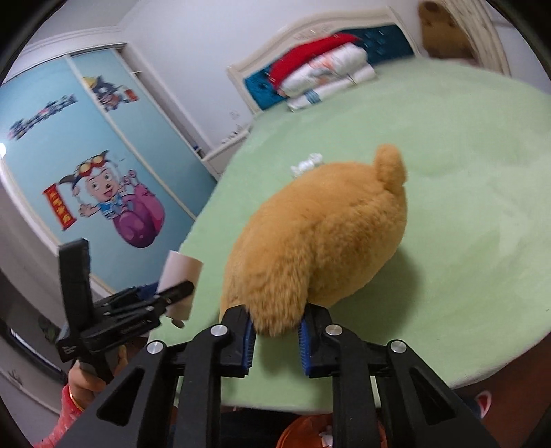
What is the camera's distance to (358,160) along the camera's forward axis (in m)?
0.41

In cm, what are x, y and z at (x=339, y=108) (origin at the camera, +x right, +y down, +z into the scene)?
(28.5, -60.0, 80.8)

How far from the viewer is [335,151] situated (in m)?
0.50

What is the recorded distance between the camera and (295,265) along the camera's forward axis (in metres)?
0.10

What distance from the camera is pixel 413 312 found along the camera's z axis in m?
0.17

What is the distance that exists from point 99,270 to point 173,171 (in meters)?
1.06

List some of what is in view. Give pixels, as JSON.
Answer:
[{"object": "orange plush toy", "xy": [317, 241]}, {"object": "orange bin", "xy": [310, 431]}, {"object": "white tissue", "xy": [307, 165]}]

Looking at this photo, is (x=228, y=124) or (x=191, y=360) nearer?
(x=191, y=360)

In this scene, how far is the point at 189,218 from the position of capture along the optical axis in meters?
1.62

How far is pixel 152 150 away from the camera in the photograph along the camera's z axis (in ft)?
4.62

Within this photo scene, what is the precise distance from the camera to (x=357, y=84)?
3.393 feet

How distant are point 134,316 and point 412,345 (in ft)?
0.82

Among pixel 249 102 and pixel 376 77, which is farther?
pixel 249 102

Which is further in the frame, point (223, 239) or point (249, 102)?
point (249, 102)

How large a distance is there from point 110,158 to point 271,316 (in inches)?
62.46

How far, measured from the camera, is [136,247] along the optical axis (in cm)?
112.0

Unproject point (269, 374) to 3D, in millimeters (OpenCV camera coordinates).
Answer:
(-9, 155, 210)

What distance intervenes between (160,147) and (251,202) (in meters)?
1.52
